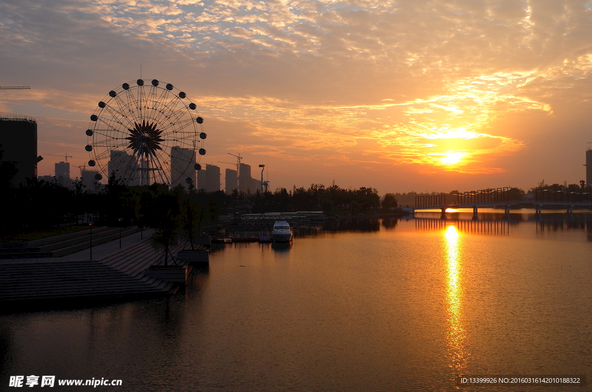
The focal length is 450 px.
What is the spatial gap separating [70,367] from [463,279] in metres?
39.0

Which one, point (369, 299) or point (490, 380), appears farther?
point (369, 299)

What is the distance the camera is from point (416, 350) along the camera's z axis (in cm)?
2450

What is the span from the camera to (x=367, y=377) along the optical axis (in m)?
20.6

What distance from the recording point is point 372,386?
1967 cm

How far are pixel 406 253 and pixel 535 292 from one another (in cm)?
3282

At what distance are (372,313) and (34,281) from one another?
25.1 m

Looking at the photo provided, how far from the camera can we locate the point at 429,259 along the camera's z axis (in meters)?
65.0

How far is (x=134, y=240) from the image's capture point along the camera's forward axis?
59.9m

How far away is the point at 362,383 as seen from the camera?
20.0 m

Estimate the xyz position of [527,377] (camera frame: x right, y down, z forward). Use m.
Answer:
(10.67, 8.35, 20.80)

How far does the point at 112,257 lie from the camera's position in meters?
41.1

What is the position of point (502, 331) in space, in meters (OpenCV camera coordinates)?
(12.76, 8.40, 27.94)

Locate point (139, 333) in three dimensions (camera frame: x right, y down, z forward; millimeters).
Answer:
(-9154, 8008, 26312)

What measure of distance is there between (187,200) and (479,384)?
159ft

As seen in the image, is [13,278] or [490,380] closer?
[490,380]

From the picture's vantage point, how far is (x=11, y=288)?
108ft

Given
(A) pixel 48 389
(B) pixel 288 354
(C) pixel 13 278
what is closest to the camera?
(A) pixel 48 389

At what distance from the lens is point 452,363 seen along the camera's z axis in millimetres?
22578

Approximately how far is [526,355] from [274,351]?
1319 cm

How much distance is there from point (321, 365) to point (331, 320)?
8269 millimetres

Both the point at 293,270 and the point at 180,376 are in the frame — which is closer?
the point at 180,376

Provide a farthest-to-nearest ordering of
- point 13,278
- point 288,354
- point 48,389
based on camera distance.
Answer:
1. point 13,278
2. point 288,354
3. point 48,389
